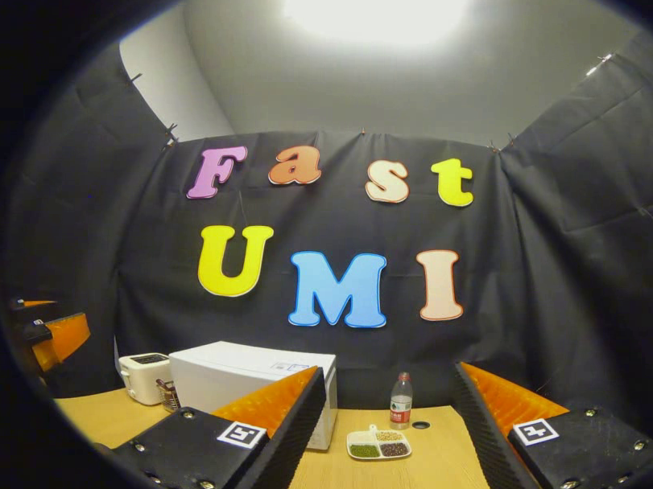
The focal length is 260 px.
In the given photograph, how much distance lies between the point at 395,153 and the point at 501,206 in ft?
1.811

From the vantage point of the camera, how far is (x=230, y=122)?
2.467 m

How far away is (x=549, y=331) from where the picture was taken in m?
0.573

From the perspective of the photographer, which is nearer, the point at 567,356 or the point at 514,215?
the point at 567,356

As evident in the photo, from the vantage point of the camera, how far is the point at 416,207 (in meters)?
0.991

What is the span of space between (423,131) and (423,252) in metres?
1.941

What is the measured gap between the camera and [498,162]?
1007 mm

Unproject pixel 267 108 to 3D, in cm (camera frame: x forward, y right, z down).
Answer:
(225.0, -67.8, -154.9)

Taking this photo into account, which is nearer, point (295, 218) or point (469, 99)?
point (295, 218)

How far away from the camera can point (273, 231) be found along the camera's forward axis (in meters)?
0.995

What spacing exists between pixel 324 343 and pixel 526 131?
1.322 metres

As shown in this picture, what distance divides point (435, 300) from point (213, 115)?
8.937 feet

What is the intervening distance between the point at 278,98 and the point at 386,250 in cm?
215.0

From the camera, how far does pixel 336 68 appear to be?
1.735 m

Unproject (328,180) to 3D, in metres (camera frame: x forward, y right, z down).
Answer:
(1.060, -0.001, -0.304)

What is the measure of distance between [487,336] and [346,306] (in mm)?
552

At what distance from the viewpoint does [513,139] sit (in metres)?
0.900

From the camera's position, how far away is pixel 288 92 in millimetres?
2046

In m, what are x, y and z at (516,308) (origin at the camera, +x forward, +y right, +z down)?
(0.749, 0.703, 0.272)

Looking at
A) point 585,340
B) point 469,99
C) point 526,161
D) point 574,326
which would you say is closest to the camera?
point 585,340

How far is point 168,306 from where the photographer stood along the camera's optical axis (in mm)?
921

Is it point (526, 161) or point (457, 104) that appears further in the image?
point (457, 104)

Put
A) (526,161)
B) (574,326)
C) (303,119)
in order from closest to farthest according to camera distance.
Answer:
(574,326) → (526,161) → (303,119)
